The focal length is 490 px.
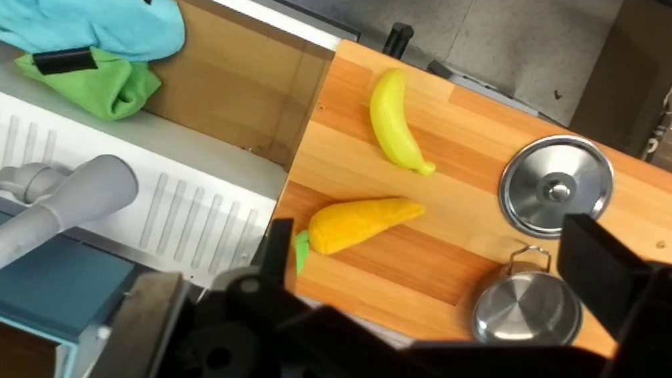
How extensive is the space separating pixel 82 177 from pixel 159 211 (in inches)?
3.06

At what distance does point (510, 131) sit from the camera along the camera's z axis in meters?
0.430

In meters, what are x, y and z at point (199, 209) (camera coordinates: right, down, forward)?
(-0.133, 0.020, 0.482)

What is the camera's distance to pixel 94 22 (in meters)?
0.460

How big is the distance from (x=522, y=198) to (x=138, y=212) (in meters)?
0.370

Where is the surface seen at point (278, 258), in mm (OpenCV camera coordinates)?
(-15, 18, 126)

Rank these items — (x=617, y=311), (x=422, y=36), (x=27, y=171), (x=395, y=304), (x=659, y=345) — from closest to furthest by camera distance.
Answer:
(x=659, y=345) → (x=617, y=311) → (x=27, y=171) → (x=395, y=304) → (x=422, y=36)

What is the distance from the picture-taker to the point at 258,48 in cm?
50.5

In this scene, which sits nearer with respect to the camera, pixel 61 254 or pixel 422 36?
pixel 61 254

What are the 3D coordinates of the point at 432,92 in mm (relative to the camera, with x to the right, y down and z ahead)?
(85, -85, 427)

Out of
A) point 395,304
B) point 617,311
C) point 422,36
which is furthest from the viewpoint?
point 422,36

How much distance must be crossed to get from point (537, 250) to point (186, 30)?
0.415 m

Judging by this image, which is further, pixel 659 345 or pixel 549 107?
pixel 549 107

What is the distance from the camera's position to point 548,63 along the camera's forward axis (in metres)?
0.968

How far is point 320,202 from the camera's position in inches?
18.40

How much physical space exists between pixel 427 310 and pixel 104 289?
0.300 meters

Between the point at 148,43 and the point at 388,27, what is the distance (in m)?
0.597

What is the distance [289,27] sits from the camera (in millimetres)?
439

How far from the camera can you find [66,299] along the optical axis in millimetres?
391

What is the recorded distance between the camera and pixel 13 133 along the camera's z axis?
1.549ft

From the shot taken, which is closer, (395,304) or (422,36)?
(395,304)

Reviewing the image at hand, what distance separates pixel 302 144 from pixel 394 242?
0.426ft

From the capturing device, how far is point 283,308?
0.100 metres
